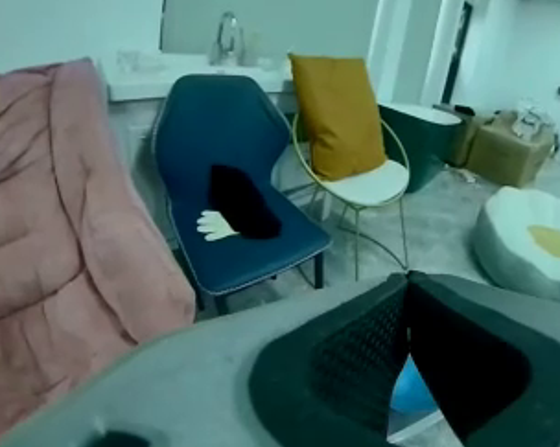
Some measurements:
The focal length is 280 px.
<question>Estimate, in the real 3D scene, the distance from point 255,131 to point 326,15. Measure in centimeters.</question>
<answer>Around 121.8 cm.</answer>
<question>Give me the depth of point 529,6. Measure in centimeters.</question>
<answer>Around 212.4 cm.</answer>
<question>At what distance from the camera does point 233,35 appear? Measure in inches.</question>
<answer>Around 47.2 in.</answer>
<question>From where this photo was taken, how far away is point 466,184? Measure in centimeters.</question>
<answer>Around 195.6 cm.</answer>
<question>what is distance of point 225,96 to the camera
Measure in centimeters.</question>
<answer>Around 87.0 cm.</answer>
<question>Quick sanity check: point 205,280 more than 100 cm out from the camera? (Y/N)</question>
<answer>N.</answer>
